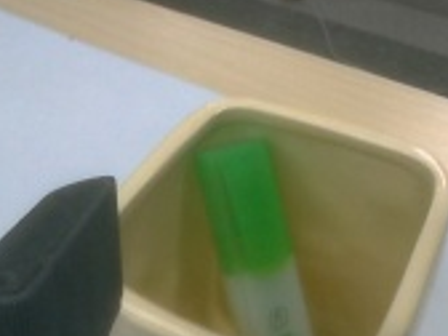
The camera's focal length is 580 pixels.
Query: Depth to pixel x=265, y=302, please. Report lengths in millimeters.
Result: 178
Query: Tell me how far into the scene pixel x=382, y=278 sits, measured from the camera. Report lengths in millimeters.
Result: 190
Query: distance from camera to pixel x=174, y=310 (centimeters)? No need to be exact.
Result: 19
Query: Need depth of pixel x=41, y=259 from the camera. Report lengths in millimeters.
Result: 72
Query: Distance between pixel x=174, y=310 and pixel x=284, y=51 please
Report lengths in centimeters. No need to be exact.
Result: 29
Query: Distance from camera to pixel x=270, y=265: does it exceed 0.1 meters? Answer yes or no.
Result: yes
